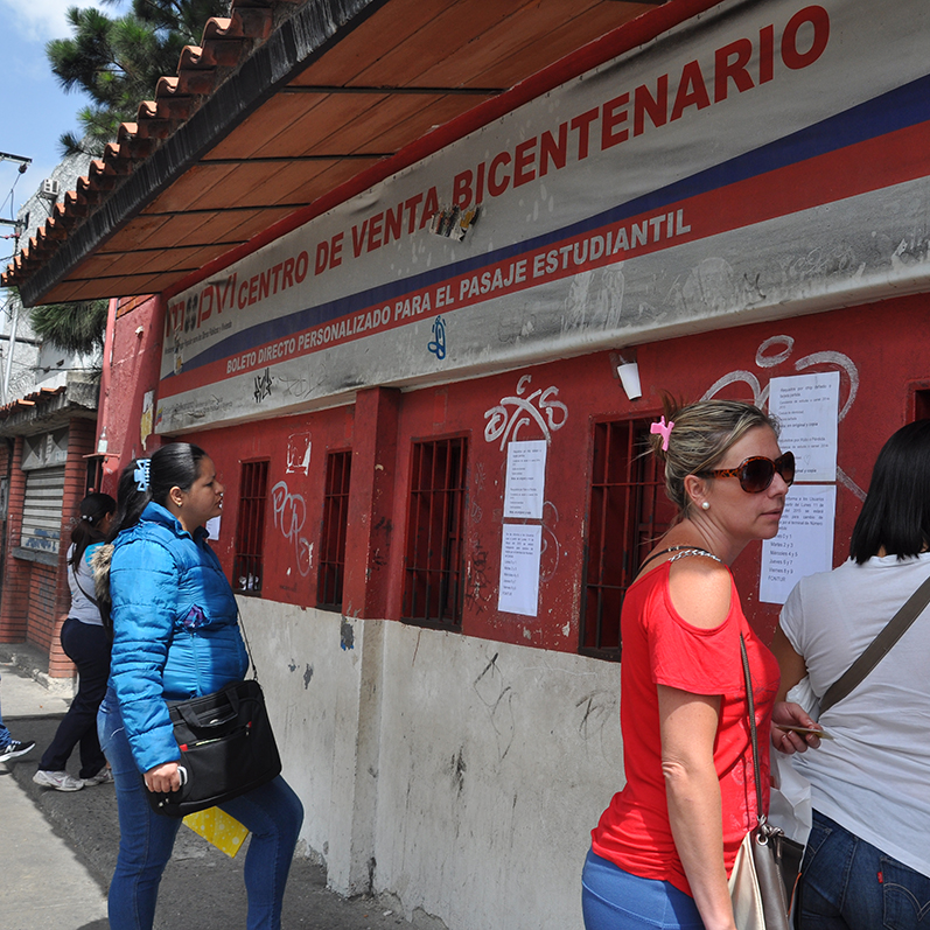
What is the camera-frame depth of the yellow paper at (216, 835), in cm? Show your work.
Edges: (185, 816), (237, 853)
Actual span parallel to the image plane: about 24.1 cm
Apparent span = sqrt((237 - 185)^2 + (853 - 816)^2) = 64 px
Focal length: about 940 px
Depth = focal length * actual span / apparent span = 940 * 24.1 / 64 = 354.0 cm
